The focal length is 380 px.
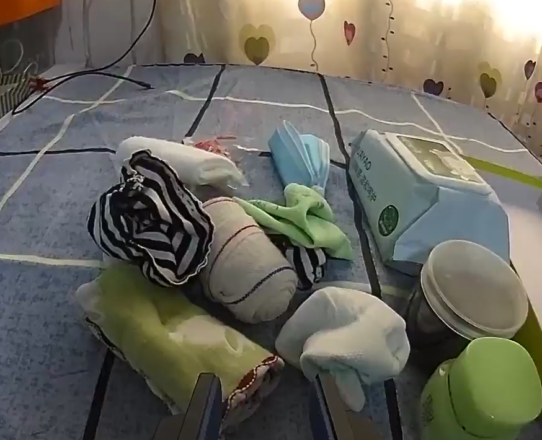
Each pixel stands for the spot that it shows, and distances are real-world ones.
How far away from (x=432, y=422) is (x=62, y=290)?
0.788 feet

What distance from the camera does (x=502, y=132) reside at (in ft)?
1.814

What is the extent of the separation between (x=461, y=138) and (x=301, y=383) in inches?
18.01

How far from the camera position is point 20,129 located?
15.97 inches

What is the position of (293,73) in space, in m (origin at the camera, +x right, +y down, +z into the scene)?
(0.037, -0.245, 0.601)

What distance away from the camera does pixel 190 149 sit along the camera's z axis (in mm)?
276

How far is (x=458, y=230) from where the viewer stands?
23.8 centimetres

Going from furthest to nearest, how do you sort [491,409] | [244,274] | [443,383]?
[244,274] → [443,383] → [491,409]

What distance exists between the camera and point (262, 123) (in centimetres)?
44.2

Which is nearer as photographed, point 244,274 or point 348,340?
point 348,340

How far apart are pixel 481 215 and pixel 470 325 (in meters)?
0.103

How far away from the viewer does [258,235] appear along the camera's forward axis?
0.225m

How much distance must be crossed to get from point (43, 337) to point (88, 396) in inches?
2.16

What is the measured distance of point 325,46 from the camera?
61.9 centimetres

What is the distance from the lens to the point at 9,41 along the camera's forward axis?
52.8cm

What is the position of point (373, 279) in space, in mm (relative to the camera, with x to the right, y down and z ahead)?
(72, 40, 260)

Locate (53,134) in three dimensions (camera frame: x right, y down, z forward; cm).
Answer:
(-25.3, -11.2, 39.3)

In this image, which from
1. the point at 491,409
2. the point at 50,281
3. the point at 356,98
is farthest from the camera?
the point at 356,98

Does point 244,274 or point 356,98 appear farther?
point 356,98

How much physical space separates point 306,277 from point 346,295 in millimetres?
41

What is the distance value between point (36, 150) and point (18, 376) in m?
0.280

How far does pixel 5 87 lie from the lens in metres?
0.542

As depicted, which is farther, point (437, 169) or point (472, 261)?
point (437, 169)
